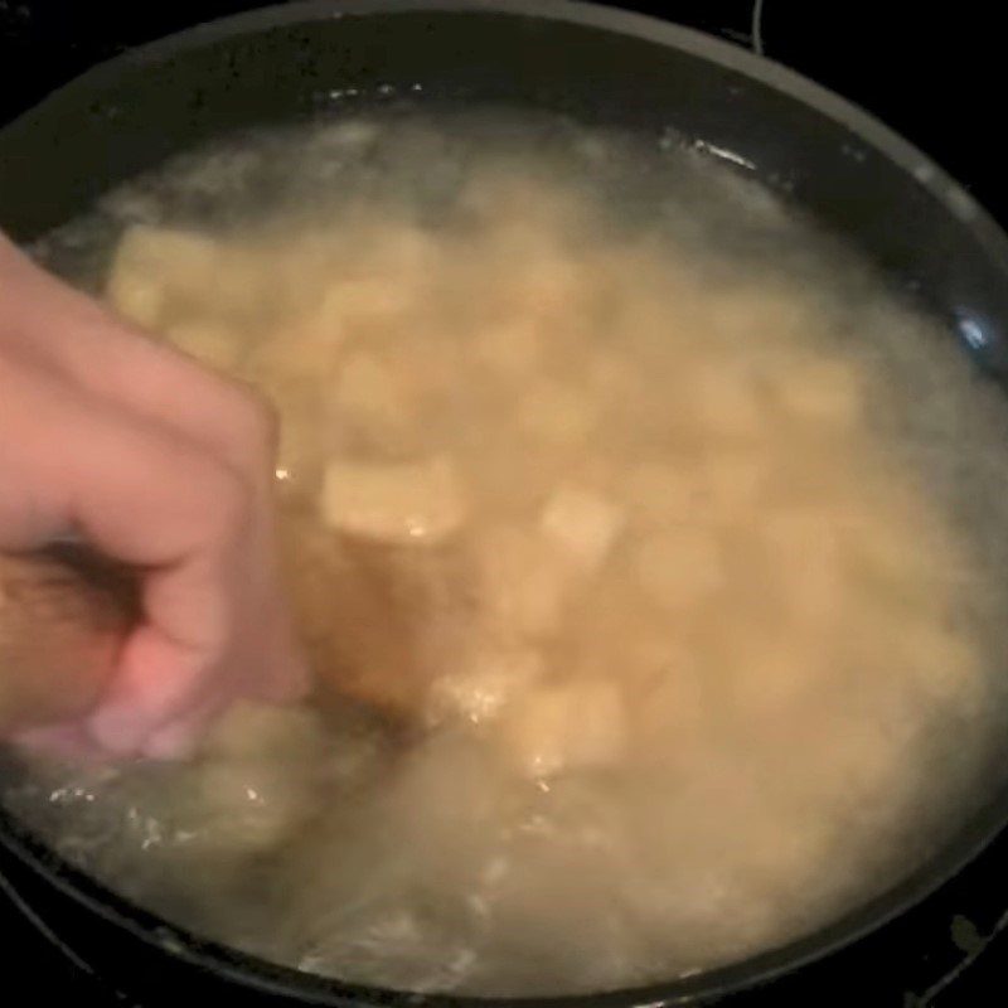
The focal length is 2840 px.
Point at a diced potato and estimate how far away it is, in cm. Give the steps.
Position in the image: (395, 500)
Edges: (321, 497), (468, 505)
Size in the image = √((468 − 321)² + (505 − 497)²) = 147 px
True size ≈ 3.2 cm
Distance = focal length × true size / size in the image = 2840 × 3.2 / 147 = 61.8 cm
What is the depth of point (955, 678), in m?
0.600
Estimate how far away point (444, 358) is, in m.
0.659
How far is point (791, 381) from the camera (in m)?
0.661
